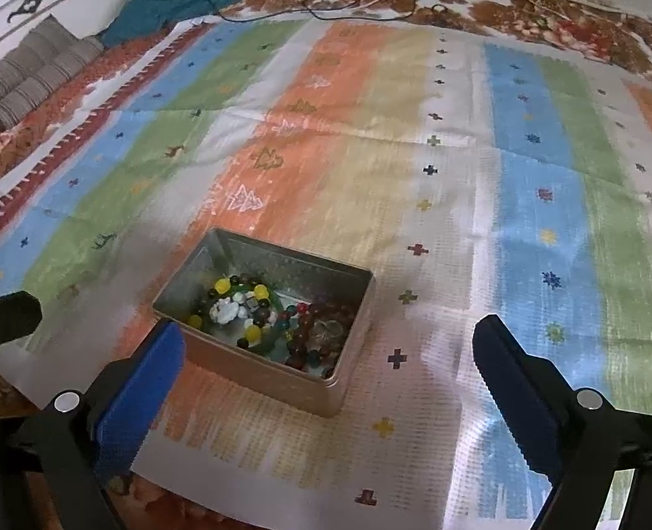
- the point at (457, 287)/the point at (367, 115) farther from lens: The point at (367, 115).
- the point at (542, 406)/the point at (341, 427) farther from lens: The point at (341, 427).
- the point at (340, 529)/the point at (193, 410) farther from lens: The point at (193, 410).
